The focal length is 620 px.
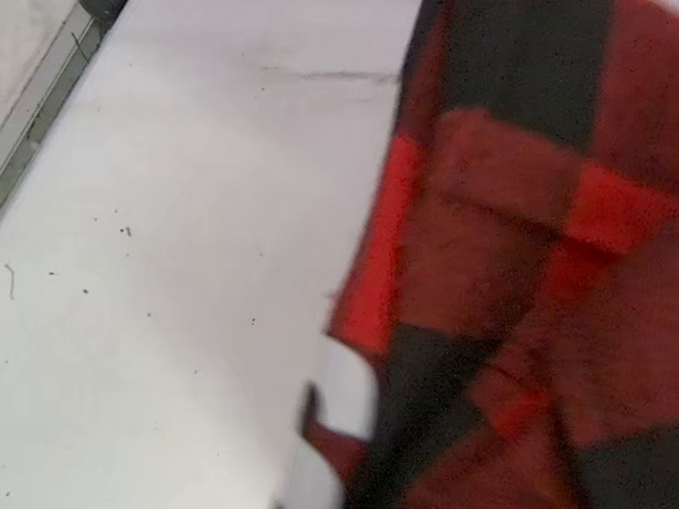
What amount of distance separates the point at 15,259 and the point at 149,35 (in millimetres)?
82

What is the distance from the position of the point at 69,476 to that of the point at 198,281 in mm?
67

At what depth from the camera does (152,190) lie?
0.204 metres

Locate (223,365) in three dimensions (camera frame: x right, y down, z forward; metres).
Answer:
(-0.035, 0.031, 0.195)

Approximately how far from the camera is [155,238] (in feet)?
0.663

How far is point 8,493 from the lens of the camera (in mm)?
200

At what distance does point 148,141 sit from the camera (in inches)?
8.09

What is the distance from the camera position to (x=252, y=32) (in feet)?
0.672

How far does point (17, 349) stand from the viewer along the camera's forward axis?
0.204 metres

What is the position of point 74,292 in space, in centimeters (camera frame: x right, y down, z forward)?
(-8.4, 1.1, 20.4)

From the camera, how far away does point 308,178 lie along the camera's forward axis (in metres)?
0.198

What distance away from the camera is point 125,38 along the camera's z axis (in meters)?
0.210

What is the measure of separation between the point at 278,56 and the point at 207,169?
42 millimetres

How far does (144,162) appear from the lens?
20.5 cm

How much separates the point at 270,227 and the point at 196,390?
0.052m

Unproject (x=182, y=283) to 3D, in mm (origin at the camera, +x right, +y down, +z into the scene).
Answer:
(-49, 8, 199)
